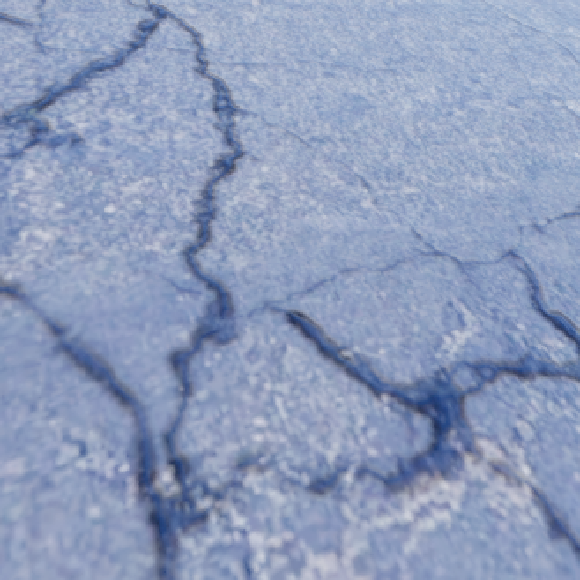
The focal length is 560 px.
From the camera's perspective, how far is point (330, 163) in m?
1.07

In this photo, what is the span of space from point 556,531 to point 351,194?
605mm

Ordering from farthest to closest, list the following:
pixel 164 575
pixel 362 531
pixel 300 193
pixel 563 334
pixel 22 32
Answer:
pixel 22 32 > pixel 300 193 > pixel 563 334 > pixel 362 531 > pixel 164 575

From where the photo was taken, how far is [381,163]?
1.10m

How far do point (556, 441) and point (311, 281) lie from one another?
1.37 ft

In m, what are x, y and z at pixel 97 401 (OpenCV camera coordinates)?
(-0.22, 0.12, 0.73)

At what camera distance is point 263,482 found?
0.70m

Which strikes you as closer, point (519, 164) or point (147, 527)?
point (147, 527)

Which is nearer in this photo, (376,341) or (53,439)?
(53,439)

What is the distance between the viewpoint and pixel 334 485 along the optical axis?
2.33 ft

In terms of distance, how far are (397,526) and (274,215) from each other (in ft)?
1.65

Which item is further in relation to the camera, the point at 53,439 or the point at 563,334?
the point at 563,334

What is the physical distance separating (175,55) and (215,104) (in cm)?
19

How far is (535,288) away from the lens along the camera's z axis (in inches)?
37.6

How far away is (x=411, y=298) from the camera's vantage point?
898 millimetres

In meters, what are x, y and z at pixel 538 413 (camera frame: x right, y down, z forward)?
(0.36, 0.17, 0.81)

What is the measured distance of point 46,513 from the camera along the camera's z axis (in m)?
0.66

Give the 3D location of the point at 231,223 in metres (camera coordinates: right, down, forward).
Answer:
(-0.09, -0.12, 0.94)

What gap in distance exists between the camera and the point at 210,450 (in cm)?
72

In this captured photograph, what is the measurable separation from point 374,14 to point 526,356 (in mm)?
1120

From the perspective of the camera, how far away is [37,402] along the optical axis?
72cm

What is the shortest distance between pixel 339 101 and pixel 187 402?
758mm

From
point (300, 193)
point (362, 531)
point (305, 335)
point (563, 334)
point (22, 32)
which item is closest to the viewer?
point (362, 531)
